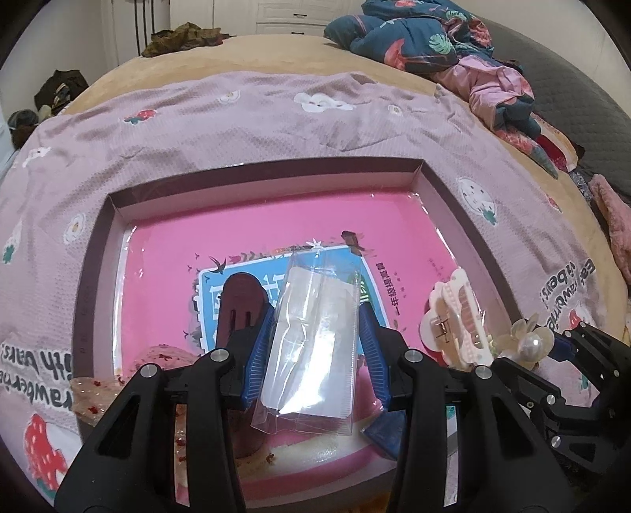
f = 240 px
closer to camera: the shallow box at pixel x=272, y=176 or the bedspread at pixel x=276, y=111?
The shallow box is nearer.
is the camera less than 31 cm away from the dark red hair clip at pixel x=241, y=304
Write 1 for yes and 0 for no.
1
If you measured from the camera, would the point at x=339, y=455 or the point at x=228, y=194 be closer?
That would be the point at x=339, y=455.
